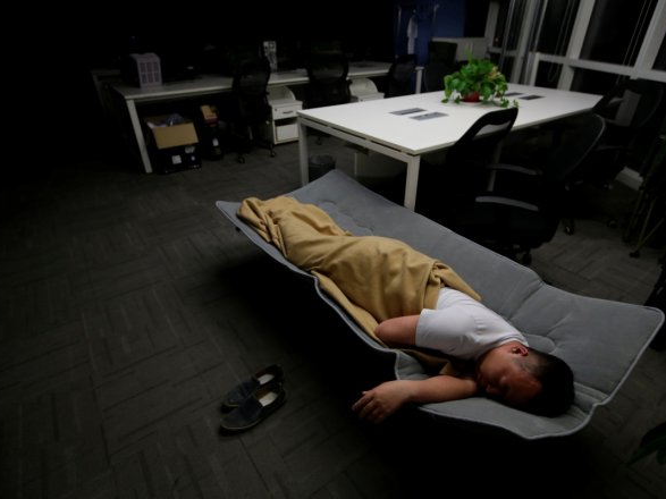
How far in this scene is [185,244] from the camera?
2588 millimetres

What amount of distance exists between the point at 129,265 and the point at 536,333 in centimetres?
230

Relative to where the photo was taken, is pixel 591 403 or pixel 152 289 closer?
pixel 591 403

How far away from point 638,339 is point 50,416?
217cm

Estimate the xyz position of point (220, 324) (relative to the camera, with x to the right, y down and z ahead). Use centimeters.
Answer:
(-57, 39, 190)

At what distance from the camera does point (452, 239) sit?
1.76 metres

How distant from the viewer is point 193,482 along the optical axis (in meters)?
1.27

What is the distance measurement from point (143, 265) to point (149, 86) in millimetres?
2356

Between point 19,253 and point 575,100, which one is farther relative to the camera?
point 575,100

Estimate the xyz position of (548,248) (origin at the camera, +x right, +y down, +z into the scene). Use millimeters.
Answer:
(1500, -4, 2532)

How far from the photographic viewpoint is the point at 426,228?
1859 mm

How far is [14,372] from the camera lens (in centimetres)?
168

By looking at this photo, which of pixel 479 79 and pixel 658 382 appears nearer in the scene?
pixel 658 382

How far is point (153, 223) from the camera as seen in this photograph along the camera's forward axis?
286 cm

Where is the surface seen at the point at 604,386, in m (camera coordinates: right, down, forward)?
(0.83, 0.42, 1.11)

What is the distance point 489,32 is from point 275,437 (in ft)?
20.0

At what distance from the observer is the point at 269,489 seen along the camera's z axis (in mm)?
1244

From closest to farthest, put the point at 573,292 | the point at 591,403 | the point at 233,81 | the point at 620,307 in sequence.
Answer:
the point at 591,403 < the point at 620,307 < the point at 573,292 < the point at 233,81

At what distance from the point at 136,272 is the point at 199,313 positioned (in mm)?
637

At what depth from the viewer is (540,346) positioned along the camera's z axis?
52.2 inches

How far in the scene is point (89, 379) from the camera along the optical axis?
64.6 inches

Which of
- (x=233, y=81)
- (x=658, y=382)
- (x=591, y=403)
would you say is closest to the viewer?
(x=591, y=403)

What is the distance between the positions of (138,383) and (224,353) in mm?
365
